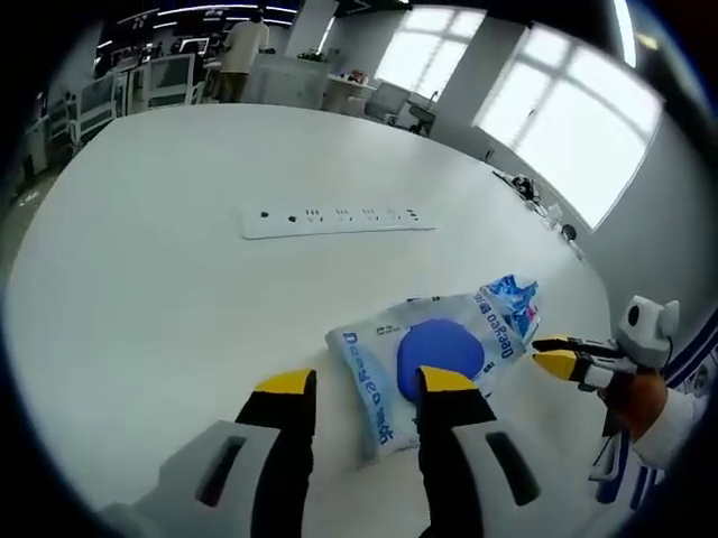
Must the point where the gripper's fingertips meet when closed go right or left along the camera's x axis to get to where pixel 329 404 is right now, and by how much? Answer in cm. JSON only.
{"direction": "left", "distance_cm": 2.5}

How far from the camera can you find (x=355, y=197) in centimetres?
34.6

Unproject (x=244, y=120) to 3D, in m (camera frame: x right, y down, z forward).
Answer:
(-0.292, -0.349, 0.429)

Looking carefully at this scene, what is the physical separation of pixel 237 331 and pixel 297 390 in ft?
0.330

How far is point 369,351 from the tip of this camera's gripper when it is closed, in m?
0.054

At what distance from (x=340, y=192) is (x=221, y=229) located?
185mm

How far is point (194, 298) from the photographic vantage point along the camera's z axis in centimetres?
15.9

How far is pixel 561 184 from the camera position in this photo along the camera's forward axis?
1.552m

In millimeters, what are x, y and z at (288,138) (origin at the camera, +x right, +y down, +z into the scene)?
(-161, -267, 422)

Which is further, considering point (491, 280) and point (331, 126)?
point (331, 126)

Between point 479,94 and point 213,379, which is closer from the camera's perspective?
point 213,379

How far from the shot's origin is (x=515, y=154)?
6.081 ft

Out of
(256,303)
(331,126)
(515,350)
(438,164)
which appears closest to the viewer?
(256,303)

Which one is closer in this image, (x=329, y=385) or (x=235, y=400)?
(x=235, y=400)

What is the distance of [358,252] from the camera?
0.883ft

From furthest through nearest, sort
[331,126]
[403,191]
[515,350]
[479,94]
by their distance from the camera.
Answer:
[479,94], [331,126], [403,191], [515,350]

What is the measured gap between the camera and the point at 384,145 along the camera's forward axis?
602 millimetres

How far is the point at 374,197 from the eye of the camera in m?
0.367

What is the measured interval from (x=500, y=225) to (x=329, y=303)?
0.531 metres

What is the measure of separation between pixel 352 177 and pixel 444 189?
0.261 meters

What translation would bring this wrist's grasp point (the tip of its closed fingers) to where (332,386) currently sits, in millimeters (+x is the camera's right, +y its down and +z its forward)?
(-23, 40, 38)

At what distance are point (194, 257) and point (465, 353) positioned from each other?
0.281 m

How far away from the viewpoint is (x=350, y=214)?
313mm

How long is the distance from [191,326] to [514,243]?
2.072 feet

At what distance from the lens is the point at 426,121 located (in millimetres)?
2332

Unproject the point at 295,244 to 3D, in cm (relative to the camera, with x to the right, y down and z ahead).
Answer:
(-7.5, -2.3, 24.2)

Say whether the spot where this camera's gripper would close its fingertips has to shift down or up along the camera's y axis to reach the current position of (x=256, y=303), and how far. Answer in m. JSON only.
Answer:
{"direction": "up", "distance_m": 0.020}
